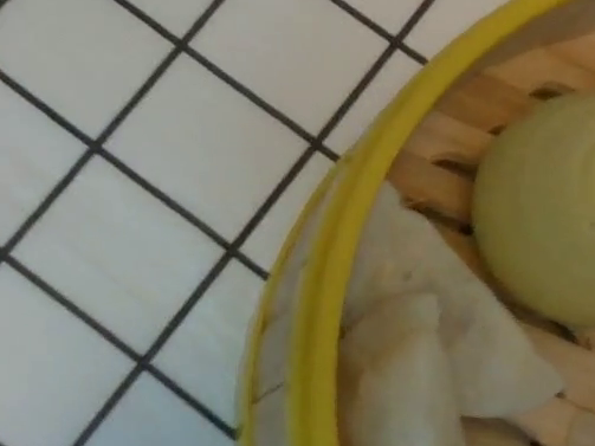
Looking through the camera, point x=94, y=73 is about 29 cm away.
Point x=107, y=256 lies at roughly 28 cm from the camera.
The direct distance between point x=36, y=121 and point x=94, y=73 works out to 2 cm.
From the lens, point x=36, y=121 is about 28 cm away.
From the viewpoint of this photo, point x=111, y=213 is 28 cm away.
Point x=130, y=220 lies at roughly 28 cm from the camera.
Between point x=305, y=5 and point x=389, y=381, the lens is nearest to point x=389, y=381.
